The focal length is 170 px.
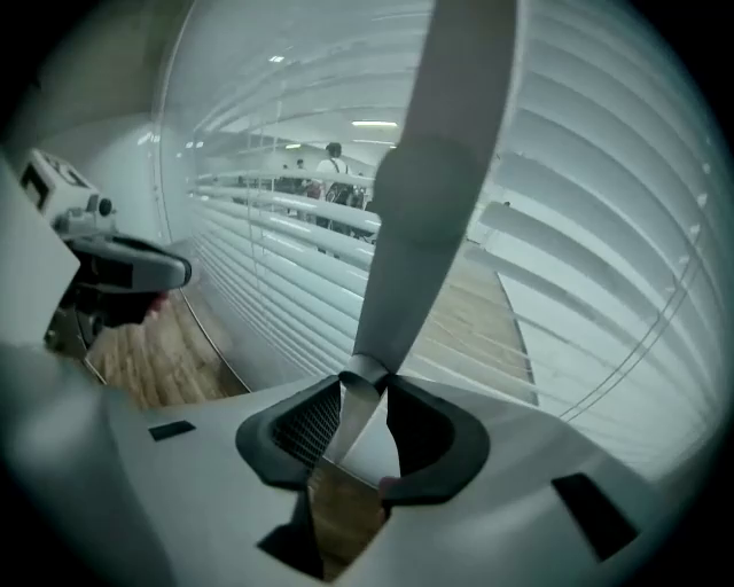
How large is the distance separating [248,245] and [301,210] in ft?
0.350

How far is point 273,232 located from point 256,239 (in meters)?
0.037

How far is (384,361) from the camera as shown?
0.339ft

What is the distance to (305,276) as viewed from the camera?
144mm

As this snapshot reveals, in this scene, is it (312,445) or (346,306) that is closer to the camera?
(312,445)

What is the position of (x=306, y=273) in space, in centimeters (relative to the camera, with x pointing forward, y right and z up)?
(14.4, -5.1, 1.6)

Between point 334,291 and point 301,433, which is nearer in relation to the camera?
point 301,433

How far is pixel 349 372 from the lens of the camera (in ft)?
0.327

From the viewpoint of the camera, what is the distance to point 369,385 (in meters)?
0.096

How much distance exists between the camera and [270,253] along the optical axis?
0.527 feet

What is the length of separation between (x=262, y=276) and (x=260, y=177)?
0.108 meters

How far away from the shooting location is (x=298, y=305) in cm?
16.6

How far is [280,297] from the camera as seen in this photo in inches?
7.10

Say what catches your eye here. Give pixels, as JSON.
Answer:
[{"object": "window blinds", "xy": [596, 218]}, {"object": "thin wand", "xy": [430, 195]}]

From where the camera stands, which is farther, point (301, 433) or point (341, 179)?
point (341, 179)

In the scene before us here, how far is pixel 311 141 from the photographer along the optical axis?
0.292ft

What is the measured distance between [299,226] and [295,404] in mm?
118

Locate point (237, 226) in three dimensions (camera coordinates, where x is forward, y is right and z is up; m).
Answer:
(0.176, -0.157, 0.080)
